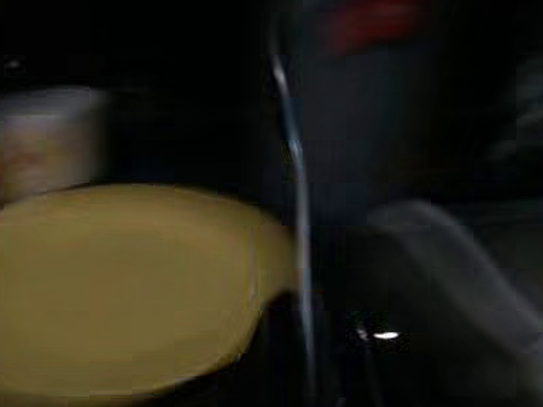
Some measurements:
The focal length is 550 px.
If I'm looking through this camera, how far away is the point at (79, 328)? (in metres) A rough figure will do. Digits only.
0.29
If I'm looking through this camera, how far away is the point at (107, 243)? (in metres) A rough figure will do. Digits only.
0.36
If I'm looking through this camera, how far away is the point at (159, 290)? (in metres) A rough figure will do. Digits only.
0.32
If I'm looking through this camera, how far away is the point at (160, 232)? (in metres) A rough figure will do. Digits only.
0.37
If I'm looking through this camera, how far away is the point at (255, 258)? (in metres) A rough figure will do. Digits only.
0.35
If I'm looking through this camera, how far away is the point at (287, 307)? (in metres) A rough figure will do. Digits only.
0.09
